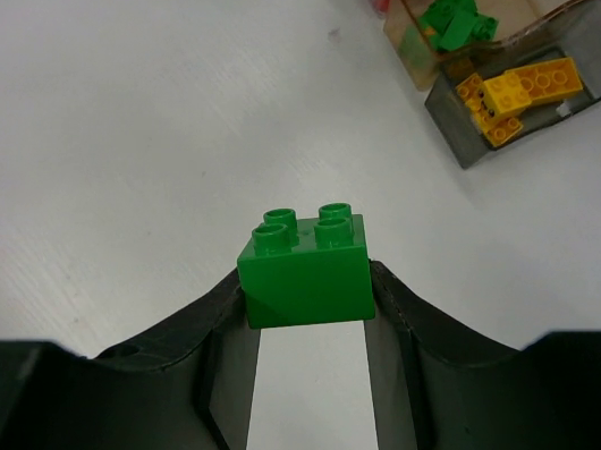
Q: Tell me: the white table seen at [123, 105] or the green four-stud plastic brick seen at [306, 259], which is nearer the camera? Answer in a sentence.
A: Looking at the white table seen at [123, 105] and the green four-stud plastic brick seen at [306, 259], what sits nearer the lens is the green four-stud plastic brick.
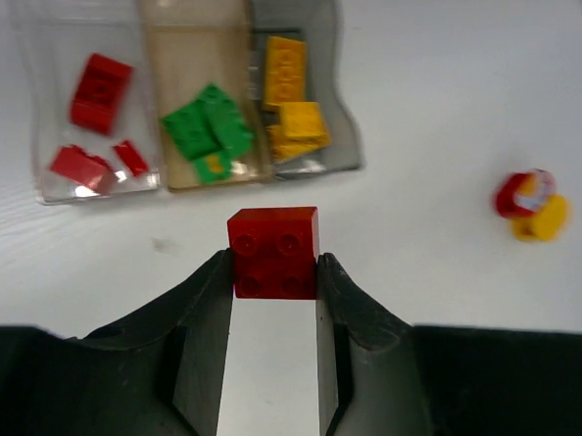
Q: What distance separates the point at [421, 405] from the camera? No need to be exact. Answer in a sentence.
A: Along the camera's viewing axis, the point at [421, 405] is 4 centimeters out.
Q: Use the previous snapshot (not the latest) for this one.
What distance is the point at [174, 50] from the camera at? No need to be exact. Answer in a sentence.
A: The camera sees the point at [174, 50] at a depth of 41 centimeters.
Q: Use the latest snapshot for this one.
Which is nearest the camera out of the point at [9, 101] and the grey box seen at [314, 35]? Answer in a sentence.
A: Of the point at [9, 101] and the grey box seen at [314, 35], nearest the camera position is the point at [9, 101].
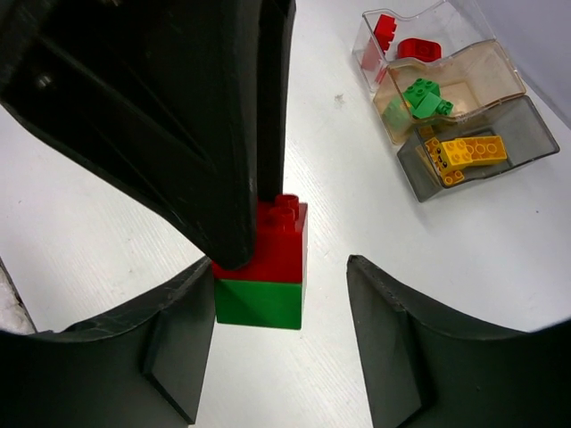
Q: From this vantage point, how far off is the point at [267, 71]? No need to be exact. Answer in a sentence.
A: The point at [267, 71] is at a depth of 12 centimeters.
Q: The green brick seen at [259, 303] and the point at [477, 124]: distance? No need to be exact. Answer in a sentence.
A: The green brick seen at [259, 303] and the point at [477, 124] are 44 centimeters apart.
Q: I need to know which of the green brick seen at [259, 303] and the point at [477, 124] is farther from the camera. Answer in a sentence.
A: As for the green brick seen at [259, 303] and the point at [477, 124], the farther away is the point at [477, 124].
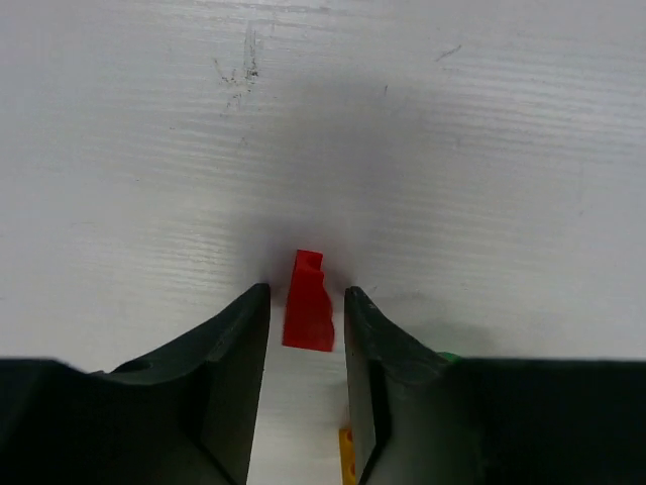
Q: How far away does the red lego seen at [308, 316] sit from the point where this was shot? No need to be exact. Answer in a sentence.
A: The camera sees the red lego seen at [308, 316] at a depth of 14 centimeters.
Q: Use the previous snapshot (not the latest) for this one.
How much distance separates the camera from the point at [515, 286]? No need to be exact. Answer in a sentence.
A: The estimated depth of the point at [515, 286] from the camera is 41 centimeters.
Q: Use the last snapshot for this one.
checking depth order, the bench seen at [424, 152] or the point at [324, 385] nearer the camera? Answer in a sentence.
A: In the comparison between the bench seen at [424, 152] and the point at [324, 385], the closer to the camera is the bench seen at [424, 152].
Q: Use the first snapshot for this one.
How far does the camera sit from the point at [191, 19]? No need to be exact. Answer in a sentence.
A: Looking through the camera, the point at [191, 19] is about 41 centimeters away.
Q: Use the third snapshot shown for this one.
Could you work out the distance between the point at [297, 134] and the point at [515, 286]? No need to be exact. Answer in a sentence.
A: A straight line from the point at [297, 134] to the point at [515, 286] would be 32 centimeters long.
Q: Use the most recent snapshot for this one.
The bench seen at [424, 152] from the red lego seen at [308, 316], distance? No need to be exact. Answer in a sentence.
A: The bench seen at [424, 152] and the red lego seen at [308, 316] sit about 7 centimeters from each other.
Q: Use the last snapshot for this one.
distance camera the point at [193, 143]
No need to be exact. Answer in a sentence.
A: The image puts the point at [193, 143] at a depth of 13 centimeters.
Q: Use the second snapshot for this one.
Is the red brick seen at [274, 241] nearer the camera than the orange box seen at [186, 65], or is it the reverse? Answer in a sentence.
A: Between the red brick seen at [274, 241] and the orange box seen at [186, 65], the one that comes first in depth is the red brick.
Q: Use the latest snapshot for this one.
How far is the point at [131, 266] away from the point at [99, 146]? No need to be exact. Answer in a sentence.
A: The point at [99, 146] lies at a distance from the point at [131, 266] of about 4 centimeters.
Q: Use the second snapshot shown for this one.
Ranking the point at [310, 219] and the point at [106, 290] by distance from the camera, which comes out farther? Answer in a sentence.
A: As for the point at [310, 219] and the point at [106, 290], the farther away is the point at [106, 290].
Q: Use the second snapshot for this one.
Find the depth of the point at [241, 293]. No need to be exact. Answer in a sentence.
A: The depth of the point at [241, 293] is 14 centimeters.
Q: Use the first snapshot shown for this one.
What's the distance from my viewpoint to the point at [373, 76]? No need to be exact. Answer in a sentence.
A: The distance from the camera to the point at [373, 76] is 40 centimeters.
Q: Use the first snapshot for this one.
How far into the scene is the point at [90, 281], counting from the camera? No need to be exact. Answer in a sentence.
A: The distance from the camera to the point at [90, 281] comes out to 37 centimeters.
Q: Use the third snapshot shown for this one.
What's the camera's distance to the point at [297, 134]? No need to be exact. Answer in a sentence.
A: The distance from the camera to the point at [297, 134] is 45 centimeters.
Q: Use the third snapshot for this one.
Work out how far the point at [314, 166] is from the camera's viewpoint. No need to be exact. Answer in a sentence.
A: The camera is separated from the point at [314, 166] by 44 centimeters.
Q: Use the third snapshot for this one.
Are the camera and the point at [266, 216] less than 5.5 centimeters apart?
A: no
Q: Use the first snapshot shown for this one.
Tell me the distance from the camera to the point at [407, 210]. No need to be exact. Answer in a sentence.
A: The z-distance from the camera to the point at [407, 210] is 38 centimeters.
